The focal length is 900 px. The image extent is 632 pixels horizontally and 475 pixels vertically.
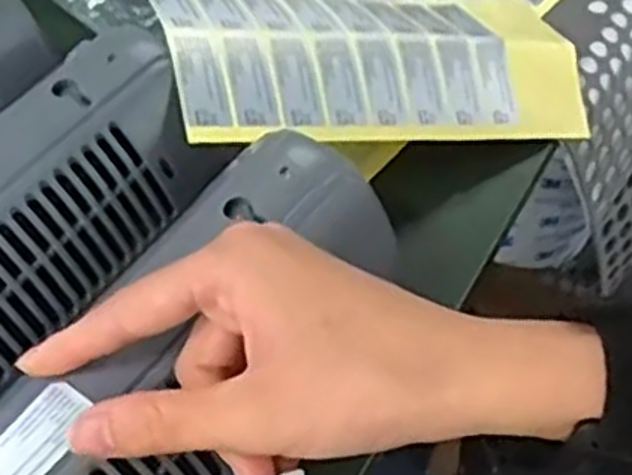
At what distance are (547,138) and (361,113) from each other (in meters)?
0.104

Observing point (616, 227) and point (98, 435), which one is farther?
point (616, 227)

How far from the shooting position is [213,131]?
1.216 feet

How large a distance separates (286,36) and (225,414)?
0.201 meters

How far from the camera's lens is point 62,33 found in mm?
499

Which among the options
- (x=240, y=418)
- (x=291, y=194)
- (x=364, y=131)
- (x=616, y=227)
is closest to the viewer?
(x=240, y=418)

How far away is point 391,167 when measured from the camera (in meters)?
0.413

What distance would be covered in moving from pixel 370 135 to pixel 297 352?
167 mm

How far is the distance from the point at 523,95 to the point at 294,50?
0.122m

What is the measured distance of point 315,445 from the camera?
0.252 meters

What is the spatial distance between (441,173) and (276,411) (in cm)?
19.9

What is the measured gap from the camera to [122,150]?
1.191ft

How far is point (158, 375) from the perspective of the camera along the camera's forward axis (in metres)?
0.289

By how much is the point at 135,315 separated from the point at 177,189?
0.374 feet

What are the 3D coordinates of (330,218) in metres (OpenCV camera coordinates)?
(0.005, -0.007, 0.338)

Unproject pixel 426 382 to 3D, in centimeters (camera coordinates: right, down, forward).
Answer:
(3.1, 4.1, 24.9)

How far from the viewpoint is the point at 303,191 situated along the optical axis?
33.6 cm

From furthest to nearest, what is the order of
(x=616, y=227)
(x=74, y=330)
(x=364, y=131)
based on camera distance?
(x=616, y=227) > (x=364, y=131) > (x=74, y=330)

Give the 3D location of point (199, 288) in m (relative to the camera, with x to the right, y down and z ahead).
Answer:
(-0.034, 0.015, 0.269)

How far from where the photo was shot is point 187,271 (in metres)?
0.269

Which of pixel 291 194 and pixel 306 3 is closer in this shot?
pixel 291 194

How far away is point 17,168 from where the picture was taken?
0.347m

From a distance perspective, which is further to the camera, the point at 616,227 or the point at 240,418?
the point at 616,227
